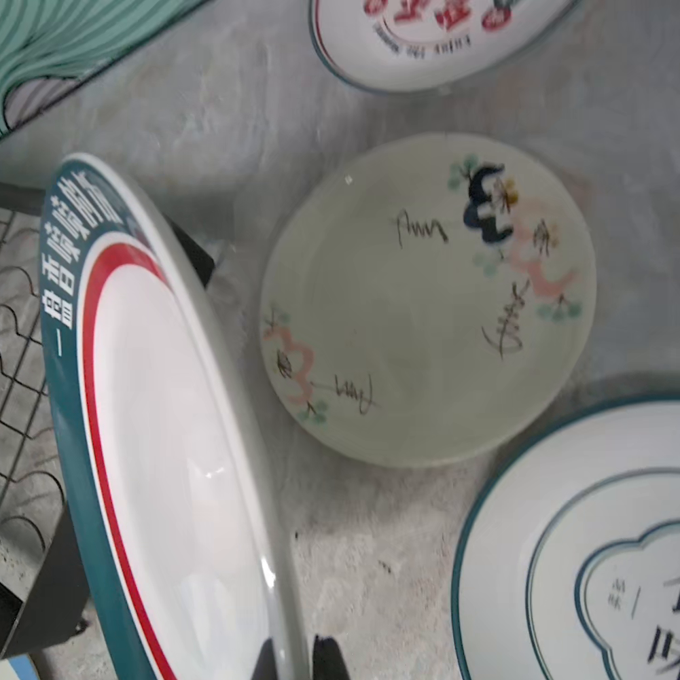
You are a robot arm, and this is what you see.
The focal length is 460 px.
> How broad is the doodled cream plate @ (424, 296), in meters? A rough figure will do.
0.20 m.
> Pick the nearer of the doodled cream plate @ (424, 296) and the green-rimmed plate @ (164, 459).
The green-rimmed plate.
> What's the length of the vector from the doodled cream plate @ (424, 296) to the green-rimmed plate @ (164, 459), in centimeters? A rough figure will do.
20 cm.
